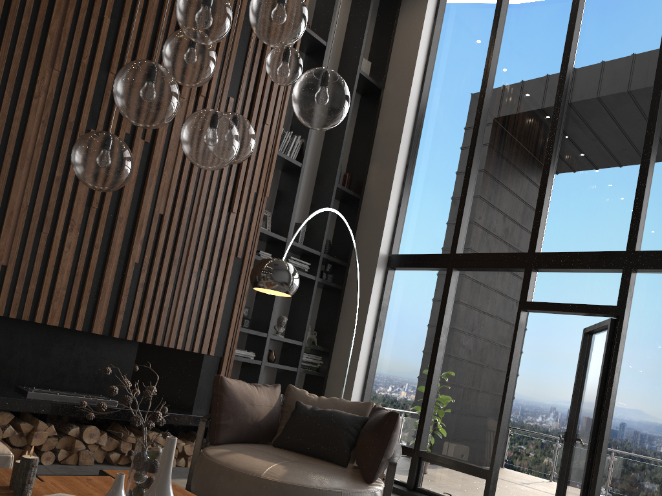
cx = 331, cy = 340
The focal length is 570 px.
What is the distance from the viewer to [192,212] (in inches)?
195

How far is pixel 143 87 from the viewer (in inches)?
79.0

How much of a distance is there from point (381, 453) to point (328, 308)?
317 cm

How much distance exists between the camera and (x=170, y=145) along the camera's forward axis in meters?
4.76

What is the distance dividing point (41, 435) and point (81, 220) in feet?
5.34

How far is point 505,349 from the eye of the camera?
538 centimetres

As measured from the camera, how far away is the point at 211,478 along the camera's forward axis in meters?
3.56

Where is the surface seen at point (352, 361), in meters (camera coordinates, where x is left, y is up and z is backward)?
(-0.24, -0.25, -6.34)

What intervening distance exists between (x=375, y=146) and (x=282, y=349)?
2635mm

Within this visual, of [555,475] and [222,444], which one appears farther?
[555,475]

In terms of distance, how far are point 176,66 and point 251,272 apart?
1.37 meters

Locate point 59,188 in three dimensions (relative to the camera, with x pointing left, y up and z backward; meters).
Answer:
(2.01, 1.12, -4.19)

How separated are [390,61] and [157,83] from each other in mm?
5501

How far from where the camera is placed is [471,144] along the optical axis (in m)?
5.95

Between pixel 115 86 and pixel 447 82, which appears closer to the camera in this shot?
pixel 115 86

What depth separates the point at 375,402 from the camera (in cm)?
636

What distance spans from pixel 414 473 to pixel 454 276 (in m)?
2.05

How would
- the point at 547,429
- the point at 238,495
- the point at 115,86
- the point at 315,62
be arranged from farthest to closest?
the point at 547,429, the point at 315,62, the point at 238,495, the point at 115,86

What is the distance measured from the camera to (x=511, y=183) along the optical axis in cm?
566

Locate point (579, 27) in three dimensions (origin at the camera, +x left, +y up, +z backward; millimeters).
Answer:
(-2385, 3003, -5430)

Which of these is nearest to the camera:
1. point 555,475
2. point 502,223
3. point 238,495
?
point 238,495

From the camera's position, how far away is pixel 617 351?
4.59 meters
